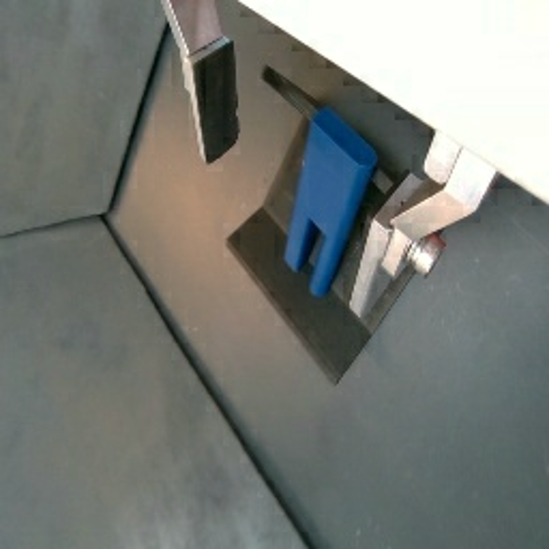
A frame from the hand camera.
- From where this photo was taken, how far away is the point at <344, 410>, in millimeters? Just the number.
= 270
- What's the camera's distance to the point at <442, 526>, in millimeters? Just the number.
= 238
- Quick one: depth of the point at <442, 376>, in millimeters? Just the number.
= 230
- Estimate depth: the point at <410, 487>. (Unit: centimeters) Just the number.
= 24.8
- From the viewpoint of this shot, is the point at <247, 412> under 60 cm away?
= Yes
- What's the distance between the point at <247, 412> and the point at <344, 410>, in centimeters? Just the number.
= 9.8
